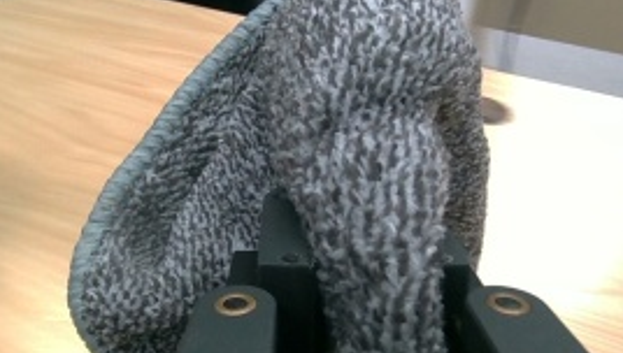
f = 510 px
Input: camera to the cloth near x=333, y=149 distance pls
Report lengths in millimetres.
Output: 82
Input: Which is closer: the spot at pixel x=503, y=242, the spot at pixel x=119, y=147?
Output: spot at pixel x=503, y=242
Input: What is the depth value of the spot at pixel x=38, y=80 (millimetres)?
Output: 415
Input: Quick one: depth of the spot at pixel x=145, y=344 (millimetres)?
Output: 102
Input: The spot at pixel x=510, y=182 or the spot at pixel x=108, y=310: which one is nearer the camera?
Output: spot at pixel x=108, y=310
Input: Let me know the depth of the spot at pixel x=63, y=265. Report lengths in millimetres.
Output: 249
